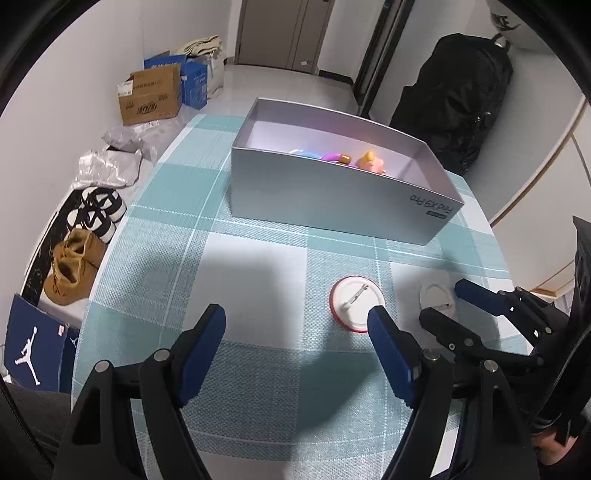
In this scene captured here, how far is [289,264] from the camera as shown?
0.159 metres

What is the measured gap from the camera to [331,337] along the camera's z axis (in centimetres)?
13.6

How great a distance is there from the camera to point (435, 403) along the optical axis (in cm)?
4.6

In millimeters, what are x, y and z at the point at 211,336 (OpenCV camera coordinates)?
(-36, 36, 88)

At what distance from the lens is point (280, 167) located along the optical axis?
0.131 meters

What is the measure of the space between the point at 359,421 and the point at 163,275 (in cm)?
15.7

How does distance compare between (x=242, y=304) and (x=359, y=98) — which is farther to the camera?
(x=359, y=98)

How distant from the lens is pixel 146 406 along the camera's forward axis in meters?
0.043

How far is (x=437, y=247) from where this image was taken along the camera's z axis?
199 millimetres

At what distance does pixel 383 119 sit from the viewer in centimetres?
98.7

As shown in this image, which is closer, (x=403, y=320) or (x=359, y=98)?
(x=403, y=320)

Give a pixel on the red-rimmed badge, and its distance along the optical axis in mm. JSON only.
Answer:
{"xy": [352, 305], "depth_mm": 147}

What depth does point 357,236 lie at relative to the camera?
18.5cm

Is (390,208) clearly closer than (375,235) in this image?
Yes

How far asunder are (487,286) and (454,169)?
0.336 metres

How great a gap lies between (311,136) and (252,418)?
9.24 inches

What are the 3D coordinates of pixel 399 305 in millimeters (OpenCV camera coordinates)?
(80, 40, 157)

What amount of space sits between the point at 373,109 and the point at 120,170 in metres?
1.327
